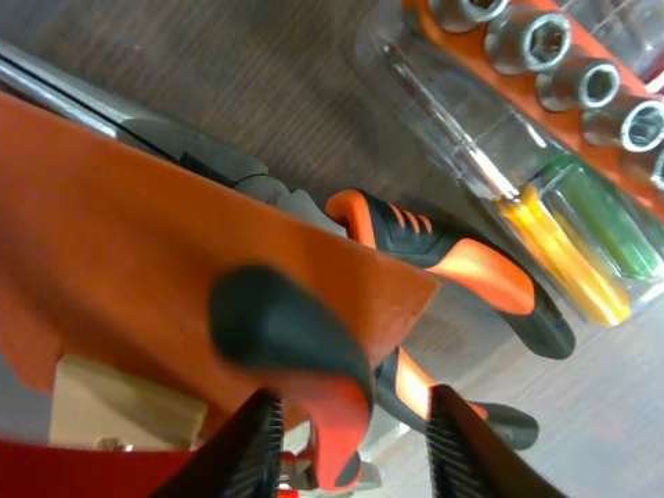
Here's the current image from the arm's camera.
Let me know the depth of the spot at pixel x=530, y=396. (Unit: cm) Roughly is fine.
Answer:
17 cm
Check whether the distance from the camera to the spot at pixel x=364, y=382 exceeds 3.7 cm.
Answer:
yes
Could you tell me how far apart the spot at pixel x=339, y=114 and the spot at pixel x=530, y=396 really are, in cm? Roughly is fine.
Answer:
13 cm
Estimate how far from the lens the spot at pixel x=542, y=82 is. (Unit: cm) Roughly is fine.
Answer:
8 cm
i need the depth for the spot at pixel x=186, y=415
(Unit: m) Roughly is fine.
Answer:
0.10 m
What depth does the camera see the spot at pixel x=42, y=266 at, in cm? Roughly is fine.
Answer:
9 cm
